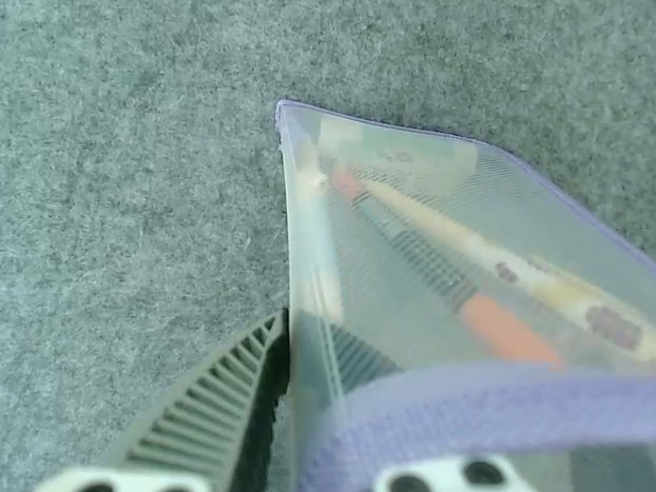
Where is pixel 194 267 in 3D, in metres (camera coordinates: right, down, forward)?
(-0.065, 0.010, 0.232)

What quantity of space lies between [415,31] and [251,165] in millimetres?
103

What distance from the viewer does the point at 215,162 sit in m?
0.223

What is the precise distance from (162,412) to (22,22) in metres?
0.193

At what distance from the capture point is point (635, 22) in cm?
25.2

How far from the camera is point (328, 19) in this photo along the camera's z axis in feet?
0.733

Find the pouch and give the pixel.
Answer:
(413,259)

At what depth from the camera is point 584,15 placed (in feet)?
0.805

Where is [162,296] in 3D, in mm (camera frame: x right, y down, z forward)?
(-80, 25, 232)

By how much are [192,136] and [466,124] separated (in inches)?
5.36

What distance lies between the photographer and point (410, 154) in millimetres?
223

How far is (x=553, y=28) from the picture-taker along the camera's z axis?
24.3 cm

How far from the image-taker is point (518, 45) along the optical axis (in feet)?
0.795

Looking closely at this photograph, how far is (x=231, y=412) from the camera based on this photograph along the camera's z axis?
3.59 inches

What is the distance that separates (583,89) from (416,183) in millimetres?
110
